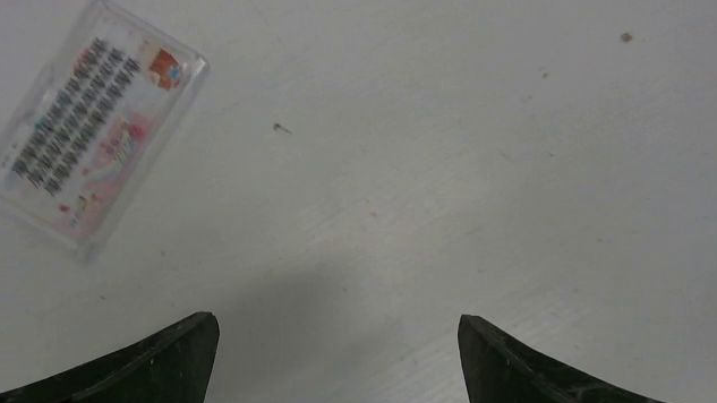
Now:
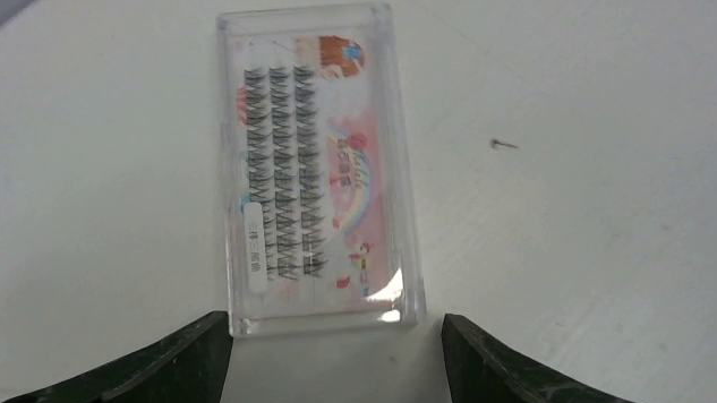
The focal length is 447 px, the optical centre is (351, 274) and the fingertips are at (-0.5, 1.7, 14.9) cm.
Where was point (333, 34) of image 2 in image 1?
[171, 53]
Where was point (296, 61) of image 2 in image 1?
[134, 54]
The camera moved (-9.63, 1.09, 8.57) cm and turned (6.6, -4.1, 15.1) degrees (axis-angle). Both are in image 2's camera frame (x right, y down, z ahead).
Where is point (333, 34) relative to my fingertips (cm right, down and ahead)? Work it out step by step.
Same point in image 1: (171, 53)
Lens distortion: small
Without the rotation = (171, 53) rotated by (-6.6, 4.1, -15.1) degrees = (173, 164)
Parallax in x = 173 - 333 = -160 px
Pixels from centre = 173 - 351 = -178 px
Depth = (focal length * move right - pixels from centre * move ahead) / parallax = (447 * (-9.63) - (-178) * 8.57) / (-160) = (-4304.61 - (-1525.46)) / (-160) = -2779.15 / (-160) = 17.4 cm
Right of the camera = (x - centre x) * depth / focal length = (333 - 351) * 17.4 / 447 = -0.7 cm
Down from the camera = (y - centre y) * depth / focal length = (34 - 274) * 17.4 / 447 = -9.3 cm
Offset = (right, down, depth) - fingertips = (-0.7, -9.3, 17.4) - (-0.5, 1.7, 14.9) = (-0.2, -11.0, 2.5) cm
Between the fingers? no
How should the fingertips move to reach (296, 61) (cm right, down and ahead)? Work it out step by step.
Same point in image 1: (134, 54)
Lens distortion: small
Without the rotation = (134, 54) rotated by (-6.6, 4.1, -15.1) degrees = (141, 175)
Parallax in x = 141 - 296 = -155 px
Pixels from centre = 141 - 351 = -210 px
Depth = (focal length * move right - pixels from centre * move ahead) / parallax = (447 * (-9.63) - (-210) * 8.57) / (-155) = (-4304.61 - (-1799.7)) / (-155) = -2504.91 / (-155) = 16.2 cm
Right of the camera = (x - centre x) * depth / focal length = (296 - 351) * 16.2 / 447 = -2.0 cm
Down from the camera = (y - centre y) * depth / focal length = (61 - 274) * 16.2 / 447 = -7.7 cm
Offset = (right, down, depth) - fingertips = (-2.0, -7.7, 16.2) - (-0.5, 1.7, 14.9) = (-1.5, -9.4, 1.3) cm
Between the fingers? no
